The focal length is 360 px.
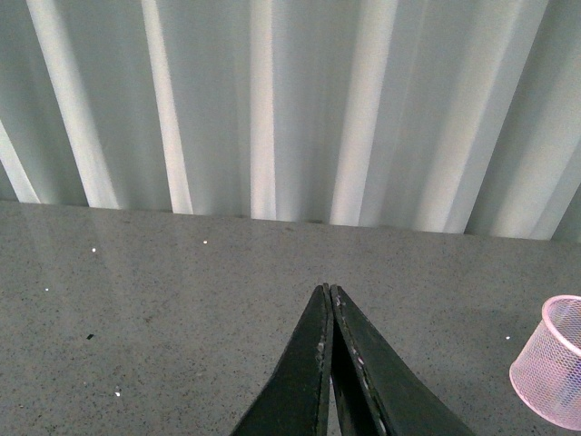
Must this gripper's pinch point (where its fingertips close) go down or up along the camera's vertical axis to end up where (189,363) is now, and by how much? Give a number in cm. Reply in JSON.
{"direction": "down", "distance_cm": 13.2}

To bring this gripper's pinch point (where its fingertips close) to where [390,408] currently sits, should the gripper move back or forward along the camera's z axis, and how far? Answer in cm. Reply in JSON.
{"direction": "back", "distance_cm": 4.3}

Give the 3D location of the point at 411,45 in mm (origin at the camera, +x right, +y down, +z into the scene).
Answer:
(170, -249, 505)

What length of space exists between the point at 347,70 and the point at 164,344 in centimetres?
44.5

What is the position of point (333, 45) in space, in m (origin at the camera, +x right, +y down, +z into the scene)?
(0.063, -0.257, 0.524)

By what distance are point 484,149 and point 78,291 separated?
63.0 cm

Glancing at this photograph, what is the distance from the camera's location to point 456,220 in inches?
25.20

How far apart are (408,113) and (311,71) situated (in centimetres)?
16.4

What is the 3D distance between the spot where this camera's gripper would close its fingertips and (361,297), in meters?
0.41

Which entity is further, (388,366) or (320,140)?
(320,140)

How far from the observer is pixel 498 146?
22.99 inches

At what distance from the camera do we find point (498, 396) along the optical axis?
14.83 inches

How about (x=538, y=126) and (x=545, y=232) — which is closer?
(x=538, y=126)

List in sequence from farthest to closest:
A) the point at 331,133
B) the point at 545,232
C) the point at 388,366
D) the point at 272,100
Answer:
1. the point at 545,232
2. the point at 331,133
3. the point at 272,100
4. the point at 388,366

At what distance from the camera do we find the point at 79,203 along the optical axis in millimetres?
703

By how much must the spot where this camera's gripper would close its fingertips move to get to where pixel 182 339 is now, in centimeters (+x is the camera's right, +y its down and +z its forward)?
(-13.5, 11.4, 32.1)

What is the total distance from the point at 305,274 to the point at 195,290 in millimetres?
158

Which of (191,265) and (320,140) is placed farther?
(320,140)

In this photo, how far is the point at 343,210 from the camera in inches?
25.36

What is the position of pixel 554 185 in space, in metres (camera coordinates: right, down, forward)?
(0.430, -0.061, 0.585)

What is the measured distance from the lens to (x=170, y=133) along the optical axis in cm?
57.6

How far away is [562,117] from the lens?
535 millimetres

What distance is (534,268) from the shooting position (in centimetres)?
57.9

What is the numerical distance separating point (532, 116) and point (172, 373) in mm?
626

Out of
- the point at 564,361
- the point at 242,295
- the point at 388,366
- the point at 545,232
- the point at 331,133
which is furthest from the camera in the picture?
the point at 545,232

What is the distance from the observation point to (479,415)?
357 millimetres

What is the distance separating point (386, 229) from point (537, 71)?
32.9cm
